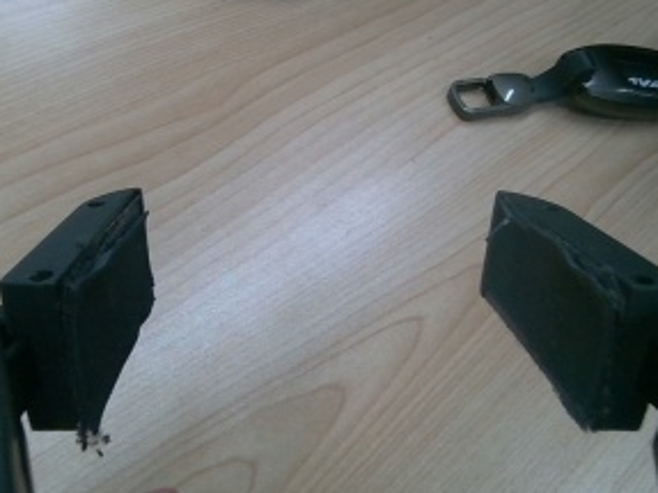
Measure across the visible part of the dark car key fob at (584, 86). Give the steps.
Real size: about 2.9 cm
Opposite edges: (584, 49), (584, 111)
Size in the image = 111 - 49 = 62 px
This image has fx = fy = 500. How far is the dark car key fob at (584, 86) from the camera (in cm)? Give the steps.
Depth = focal length * real size / size in the image = 500 * 2.9 / 62 = 23.4 cm
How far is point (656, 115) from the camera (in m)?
0.246
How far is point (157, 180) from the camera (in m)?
0.193
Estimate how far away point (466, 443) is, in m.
0.162
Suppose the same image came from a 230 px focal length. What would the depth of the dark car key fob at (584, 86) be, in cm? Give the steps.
Depth = focal length * real size / size in the image = 230 * 2.9 / 62 = 10.8 cm
